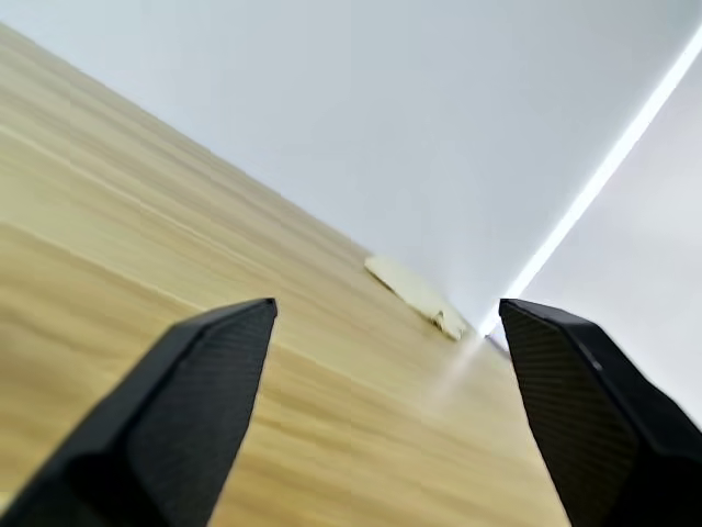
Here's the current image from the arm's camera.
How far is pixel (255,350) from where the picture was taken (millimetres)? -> 89
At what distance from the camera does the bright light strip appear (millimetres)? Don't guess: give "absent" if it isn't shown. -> 719
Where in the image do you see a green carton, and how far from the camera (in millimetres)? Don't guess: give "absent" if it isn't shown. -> absent
